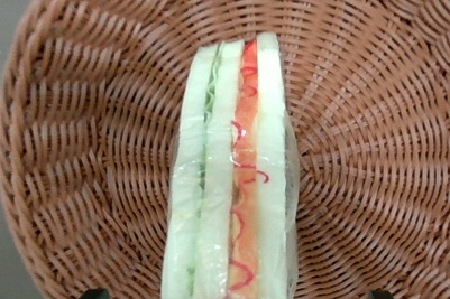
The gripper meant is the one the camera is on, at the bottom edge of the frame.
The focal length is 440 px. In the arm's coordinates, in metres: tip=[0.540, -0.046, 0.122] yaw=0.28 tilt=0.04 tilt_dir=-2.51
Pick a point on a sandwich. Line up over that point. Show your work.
Sandwich: pixel (229, 208)
Where the gripper would land: (242, 297)
Offset right in the image ~ -0.006 m
Offset up in the image ~ 0.029 m
Image right, in the arm's axes = (cos(yaw), sin(yaw)) = (cos(0.28), sin(0.28)) = (0.961, 0.276)
Image up, in the arm's axes = (-sin(yaw), cos(yaw)) = (-0.276, 0.961)
Move = offset right * image right + offset up * image up = -0.006 * (0.961, 0.276) + 0.029 * (-0.276, 0.961) = (-0.014, 0.026) m
New position = tip + move = (0.540, -0.046) + (-0.014, 0.026) = (0.526, -0.020) m
Distance to move = sqrt((-0.014)**2 + 0.026**2) = 0.030 m
Lined up to begin with (within 0.02 m)? 0.030 >= 0.02, so no
